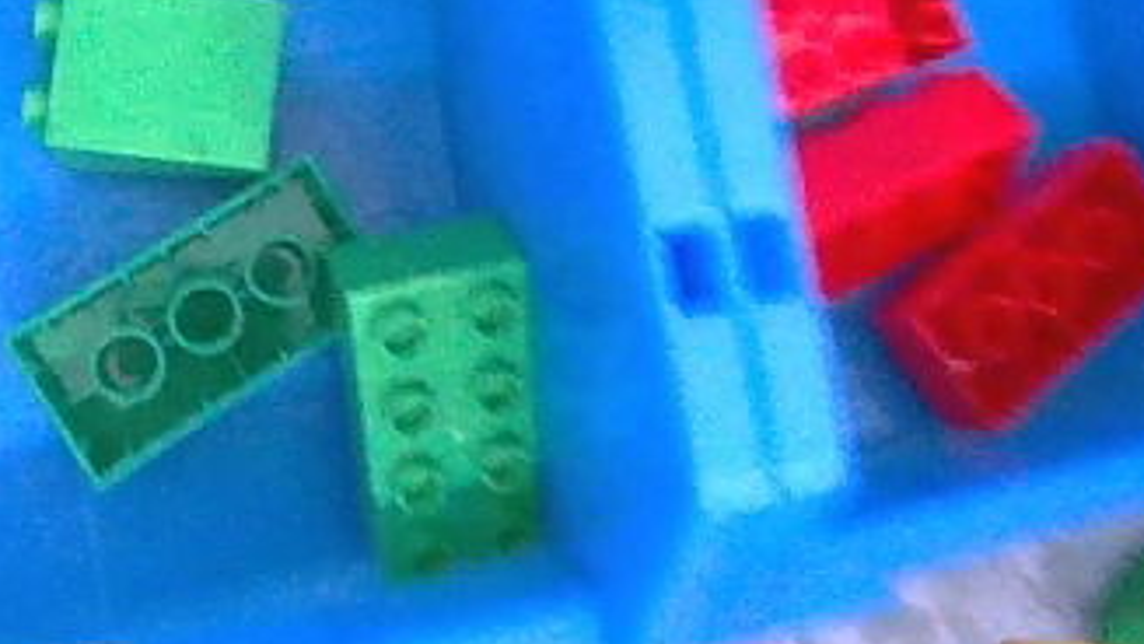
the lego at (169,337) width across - 1.3 inches.
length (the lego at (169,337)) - 2.5 inches.
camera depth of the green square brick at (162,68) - 9.5 inches.
